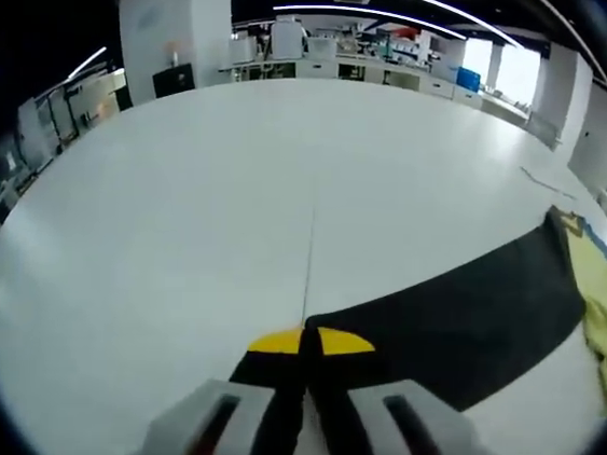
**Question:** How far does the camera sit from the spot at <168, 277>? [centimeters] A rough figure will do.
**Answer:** The depth is 15 centimeters.

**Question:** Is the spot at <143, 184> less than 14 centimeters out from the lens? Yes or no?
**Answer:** No

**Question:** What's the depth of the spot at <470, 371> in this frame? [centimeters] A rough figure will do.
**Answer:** Maybe 9 centimeters.

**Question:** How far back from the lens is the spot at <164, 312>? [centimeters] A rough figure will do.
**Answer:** Estimated at 13 centimeters.

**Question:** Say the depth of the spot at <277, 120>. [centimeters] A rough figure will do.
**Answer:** Around 38 centimeters.

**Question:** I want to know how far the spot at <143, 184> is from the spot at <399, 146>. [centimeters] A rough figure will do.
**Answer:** It's about 37 centimeters.

